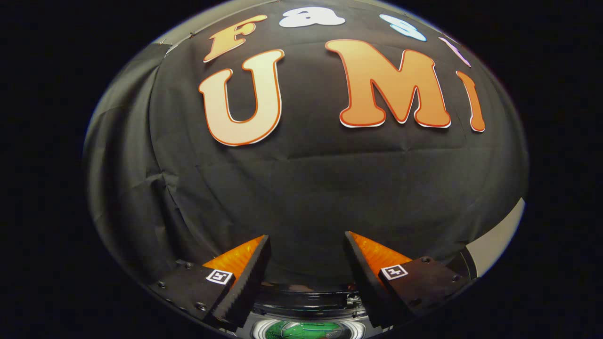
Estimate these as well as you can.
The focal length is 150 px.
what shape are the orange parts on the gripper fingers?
Roughly triangular, pointed
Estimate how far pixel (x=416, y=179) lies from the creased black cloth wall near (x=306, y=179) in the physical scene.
About 336mm
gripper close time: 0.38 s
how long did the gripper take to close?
The gripper took 0.38 s to close.
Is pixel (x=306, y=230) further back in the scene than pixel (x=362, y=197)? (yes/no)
Yes
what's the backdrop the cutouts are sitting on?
They're on a creased black cloth.
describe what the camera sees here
A fisheye view of large colored letter cutouts, including U, M and I, on black fabric, with two black and orange gripper fingers carrying square markers at the bottom.
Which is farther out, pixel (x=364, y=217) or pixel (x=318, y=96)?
Pixel (x=364, y=217)
